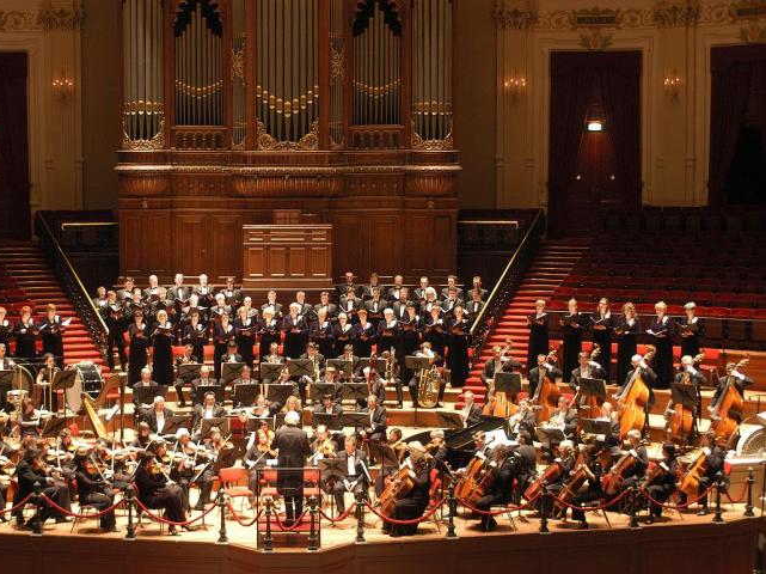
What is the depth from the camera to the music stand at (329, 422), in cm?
1682.8
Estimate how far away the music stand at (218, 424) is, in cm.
1648.4
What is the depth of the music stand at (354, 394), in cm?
1817.2
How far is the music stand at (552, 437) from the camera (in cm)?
1634.4
